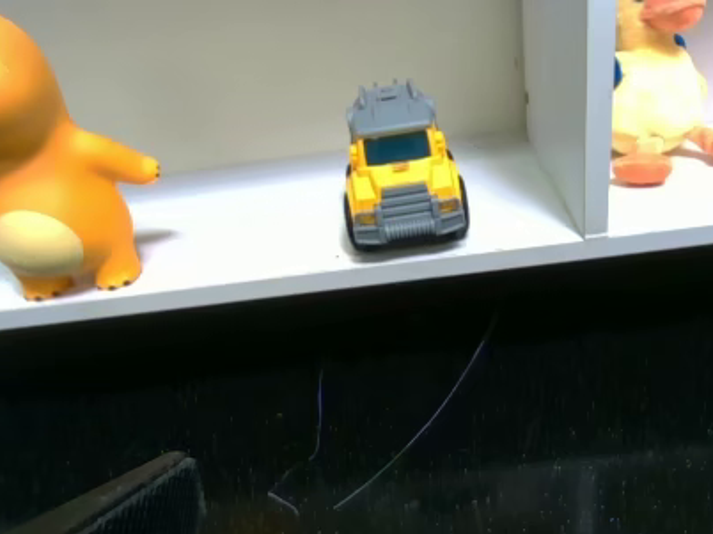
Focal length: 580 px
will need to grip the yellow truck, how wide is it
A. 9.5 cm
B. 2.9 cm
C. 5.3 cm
C.
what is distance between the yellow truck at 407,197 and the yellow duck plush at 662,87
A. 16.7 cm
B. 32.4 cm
A.
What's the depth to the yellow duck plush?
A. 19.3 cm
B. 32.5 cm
B.
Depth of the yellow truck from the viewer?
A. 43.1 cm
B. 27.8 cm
B.
